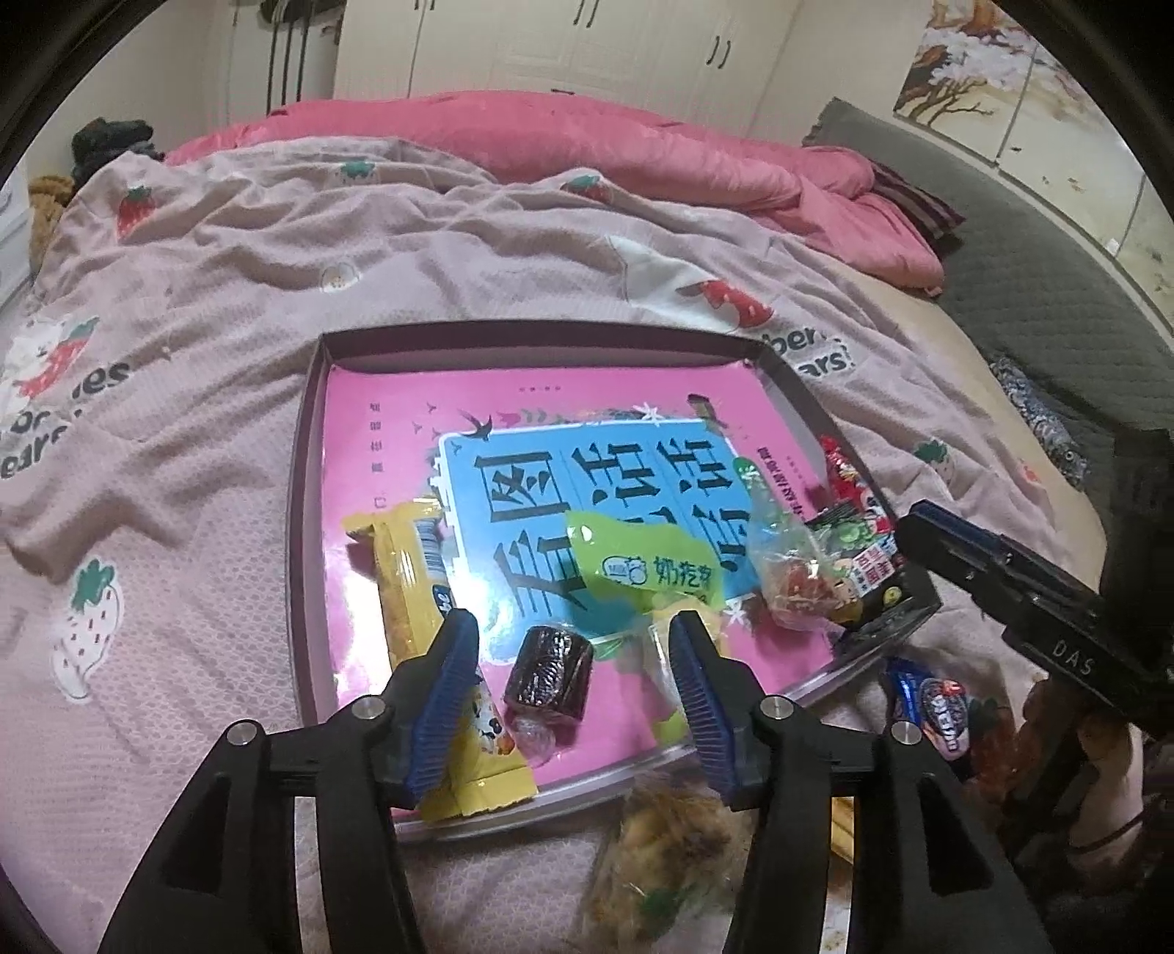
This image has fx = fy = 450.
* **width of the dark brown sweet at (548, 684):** 0.025 metres
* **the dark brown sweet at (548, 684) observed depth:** 0.135 metres
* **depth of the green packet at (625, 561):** 0.167 metres
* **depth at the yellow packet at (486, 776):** 0.122 metres
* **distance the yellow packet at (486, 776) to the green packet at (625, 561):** 0.091 metres
